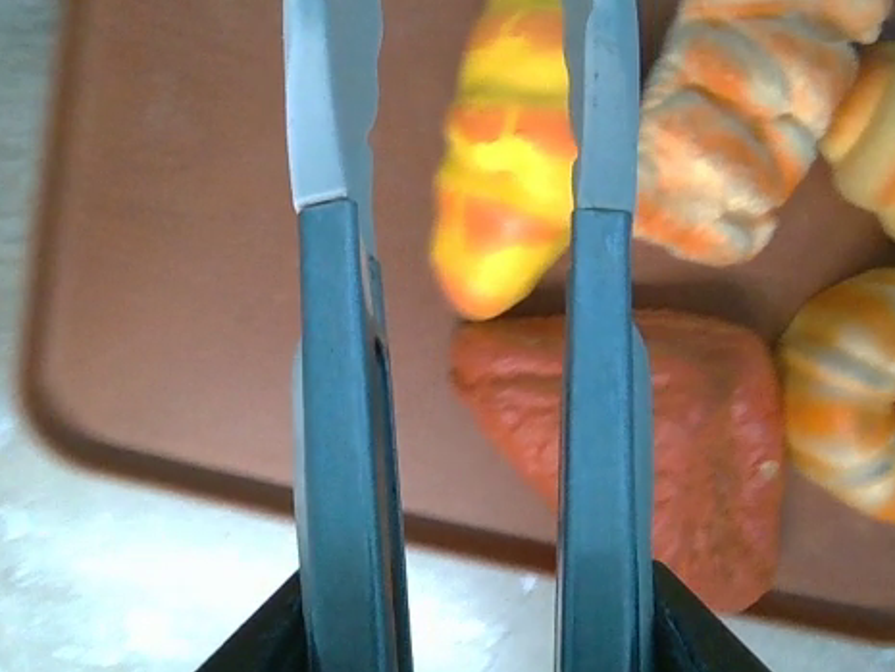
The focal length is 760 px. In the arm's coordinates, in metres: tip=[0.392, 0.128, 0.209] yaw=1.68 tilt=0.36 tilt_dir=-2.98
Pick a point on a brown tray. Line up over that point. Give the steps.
Brown tray: pixel (164, 312)
Going straight down, the gripper lands at: (495, 376)
Offset right in the picture ≈ -0.127 m
Offset up in the picture ≈ 0.022 m
Picture right, in the arm's axes = (cos(yaw), sin(yaw)) = (cos(1.68), sin(1.68)) = (-0.109, 0.994)
Picture up, in the arm's axes = (-sin(yaw), cos(yaw)) = (-0.994, -0.109)
Move = offset right × picture right + offset up × picture up = -0.127 × (-0.109, 0.994) + 0.022 × (-0.994, -0.109) = (-0.008, -0.129) m
Goal = tip + move = (0.392, 0.128) + (-0.008, -0.129) = (0.384, -0.001) m
Distance to move = √((-0.008)² + (-0.129)²) = 0.129 m
Lined up before the move (within 0.02 m)? 0.129 ≥ 0.02, so no
